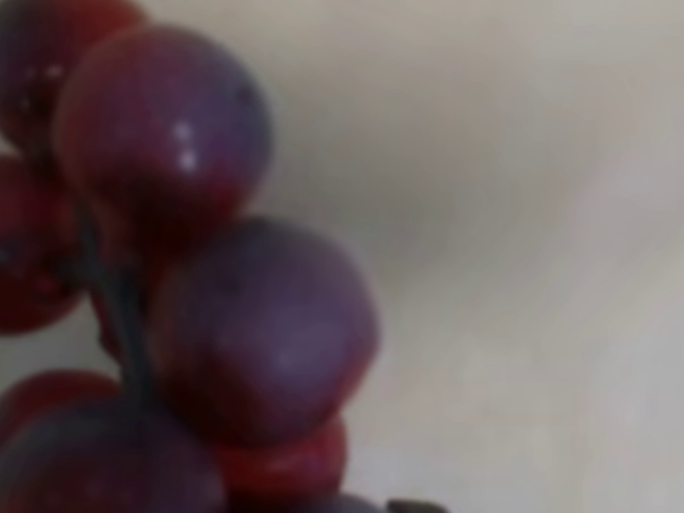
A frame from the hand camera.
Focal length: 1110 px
What depth would a depth sensor at the camera report for the spot at [450, 397]?
1) 154 mm 2) 306 mm 3) 78 mm 4) 39 mm
1
What depth would a depth sensor at the camera report for the spot at [317, 173]?
1) 32 mm 2) 146 mm 3) 69 mm
2
What depth would a depth sensor at the camera report for the spot at [673, 97]?
1) 320 mm 2) 690 mm 3) 149 mm 4) 69 mm
3
What depth would a depth sensor at the camera report for the spot at [444, 199]?
1) 149 mm 2) 74 mm 3) 37 mm 4) 18 mm
1
